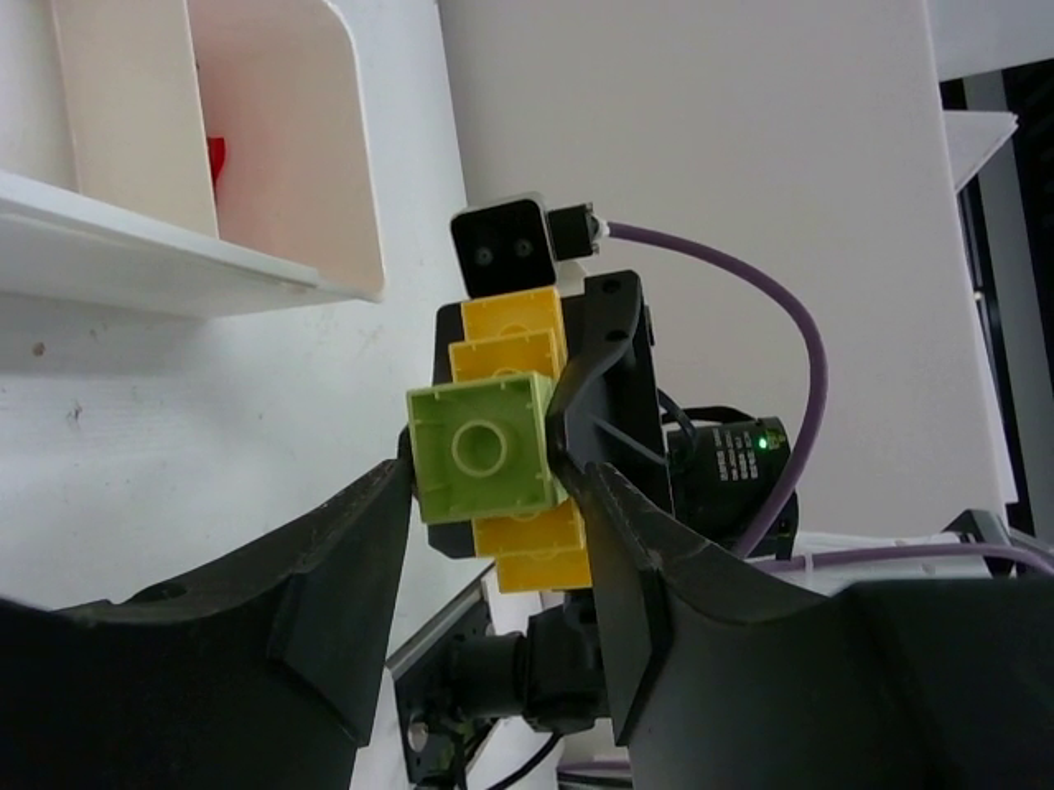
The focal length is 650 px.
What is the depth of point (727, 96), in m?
0.74
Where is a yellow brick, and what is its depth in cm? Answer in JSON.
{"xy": [521, 311], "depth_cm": 20.7}
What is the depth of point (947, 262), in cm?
68.7
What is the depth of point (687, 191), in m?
0.75
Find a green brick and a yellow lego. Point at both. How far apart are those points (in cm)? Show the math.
Green brick: at (478, 432), depth: about 15.7 cm
Yellow lego: at (554, 530), depth: about 18.2 cm
Gap across the image: about 3.5 cm
Depth gap = 18.2 - 15.7 = 2.5 cm
Straight-line distance = sqrt(gap across the image^2 + depth gap^2) = sqrt(3.5^2 + 2.5^2) = 4.3 cm
